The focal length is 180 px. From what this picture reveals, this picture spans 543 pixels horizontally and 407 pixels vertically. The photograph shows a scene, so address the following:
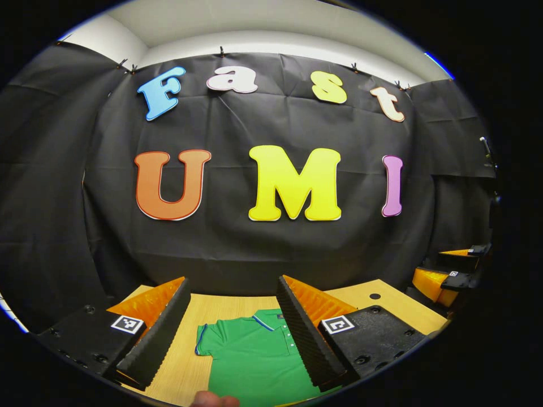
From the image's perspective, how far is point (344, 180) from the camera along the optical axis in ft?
2.160

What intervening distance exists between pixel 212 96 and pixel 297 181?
53.0 cm

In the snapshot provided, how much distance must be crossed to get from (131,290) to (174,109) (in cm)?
91.6

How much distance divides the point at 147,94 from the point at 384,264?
1.468 meters

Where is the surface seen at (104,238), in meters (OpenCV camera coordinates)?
(-0.664, 0.166, 0.487)

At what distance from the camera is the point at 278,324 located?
0.430 metres

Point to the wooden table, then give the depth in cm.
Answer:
[223, 308], 50.0 cm

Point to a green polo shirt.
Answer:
(251, 353)

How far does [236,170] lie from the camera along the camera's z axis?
2.012 feet

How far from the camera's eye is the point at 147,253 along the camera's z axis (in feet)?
1.782

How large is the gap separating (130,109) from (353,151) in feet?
3.320

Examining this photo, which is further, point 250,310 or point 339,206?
point 339,206

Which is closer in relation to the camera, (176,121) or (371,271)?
(176,121)

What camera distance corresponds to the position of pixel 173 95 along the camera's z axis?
57.5 cm

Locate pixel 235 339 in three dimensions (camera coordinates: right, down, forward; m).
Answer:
(-0.071, 0.409, 0.342)

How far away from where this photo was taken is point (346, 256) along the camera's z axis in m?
0.666

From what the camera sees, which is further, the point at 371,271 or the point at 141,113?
the point at 371,271

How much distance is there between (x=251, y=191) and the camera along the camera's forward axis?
61.9 centimetres

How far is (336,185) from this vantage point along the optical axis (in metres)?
0.658

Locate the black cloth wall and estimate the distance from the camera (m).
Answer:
(240, 249), 0.604 m
